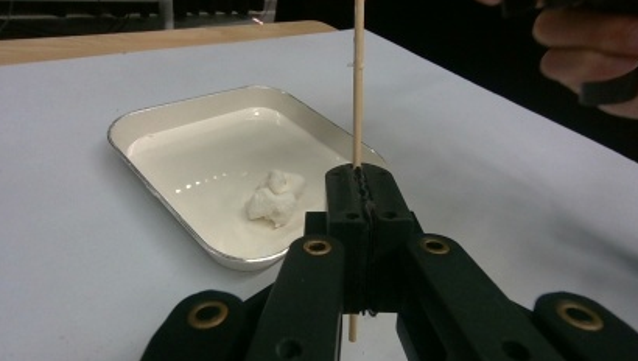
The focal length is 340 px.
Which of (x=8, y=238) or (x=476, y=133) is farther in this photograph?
(x=476, y=133)

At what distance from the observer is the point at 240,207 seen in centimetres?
21.1

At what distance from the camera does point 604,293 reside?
22.9cm

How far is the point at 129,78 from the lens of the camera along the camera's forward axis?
0.30 meters

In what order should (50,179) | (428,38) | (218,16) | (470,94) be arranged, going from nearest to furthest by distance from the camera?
(50,179)
(470,94)
(428,38)
(218,16)

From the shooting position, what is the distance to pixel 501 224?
261mm

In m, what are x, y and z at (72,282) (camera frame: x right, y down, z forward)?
(-0.113, 0.047, 0.155)

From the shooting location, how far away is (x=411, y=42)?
87.9 cm

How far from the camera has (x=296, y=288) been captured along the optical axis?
6.2 cm

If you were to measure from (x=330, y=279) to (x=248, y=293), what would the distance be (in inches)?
4.70

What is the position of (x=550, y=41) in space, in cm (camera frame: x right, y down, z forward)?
(12.1, -7.3, 17.3)

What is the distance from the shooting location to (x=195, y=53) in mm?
366

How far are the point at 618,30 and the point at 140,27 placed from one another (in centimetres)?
211.2

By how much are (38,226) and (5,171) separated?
0.05 m

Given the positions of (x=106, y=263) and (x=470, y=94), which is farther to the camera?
(x=470, y=94)

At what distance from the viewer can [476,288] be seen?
0.201 ft

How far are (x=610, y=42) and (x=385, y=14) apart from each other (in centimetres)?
85.3

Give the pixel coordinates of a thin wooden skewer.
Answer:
[357, 89]
